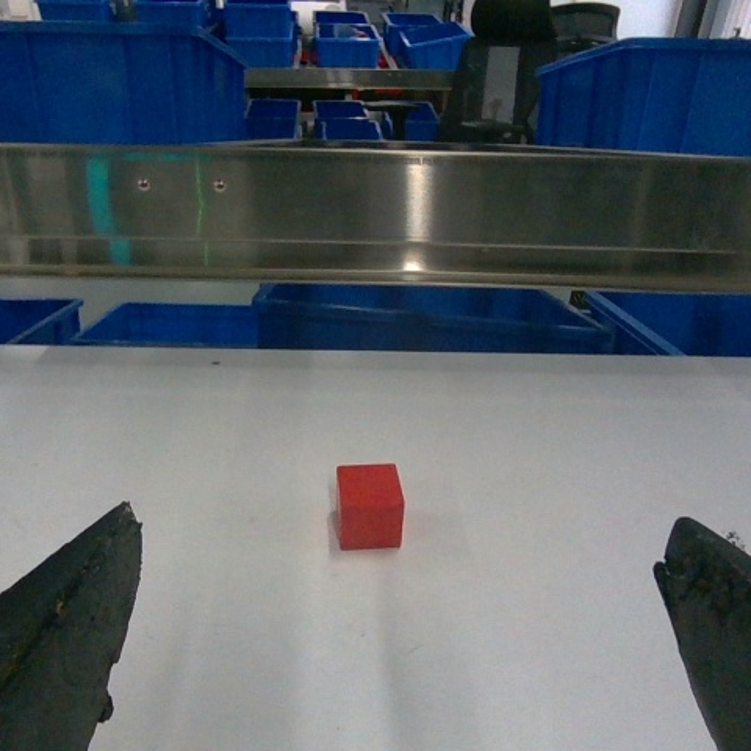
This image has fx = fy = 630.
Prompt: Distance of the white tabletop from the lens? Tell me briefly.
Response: It's roughly 0.435 metres from the lens.

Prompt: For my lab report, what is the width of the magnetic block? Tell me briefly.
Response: It measures about 0.037 metres.

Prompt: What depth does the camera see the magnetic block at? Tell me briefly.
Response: I'd say 0.348 metres.

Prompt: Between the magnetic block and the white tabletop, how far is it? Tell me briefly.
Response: I'd say 0.176 metres.

